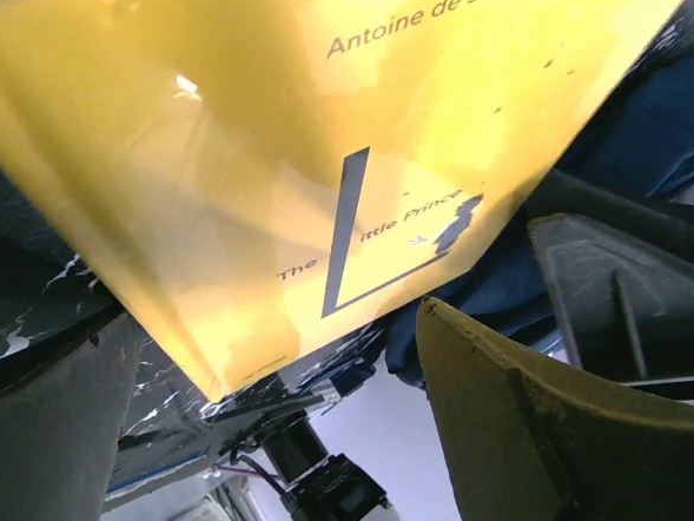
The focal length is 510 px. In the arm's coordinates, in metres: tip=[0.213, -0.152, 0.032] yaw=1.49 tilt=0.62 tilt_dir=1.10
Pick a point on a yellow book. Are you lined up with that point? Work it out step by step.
Yellow book: pixel (281, 125)
Spot straight below the gripper: (269, 293)
Gap right in the image ≈ 0.005 m
Gap up in the image ≈ 0.070 m
Image right, in the arm's axes = (cos(yaw), sin(yaw)) = (cos(1.49), sin(1.49)) = (0.081, 0.997)
Image up, in the arm's axes = (-sin(yaw), cos(yaw)) = (-0.997, 0.081)
Move = gap right * image right + gap up * image up = 0.005 * (0.081, 0.997) + 0.070 * (-0.997, 0.081) = (-0.069, 0.011) m
Target = tip + move = (0.213, -0.152) + (-0.069, 0.011) = (0.144, -0.141) m
Length of the move = sqrt((-0.069)^2 + 0.011^2) = 0.070 m
Lined up (within 0.02 m)? 0.070 >= 0.02, so no
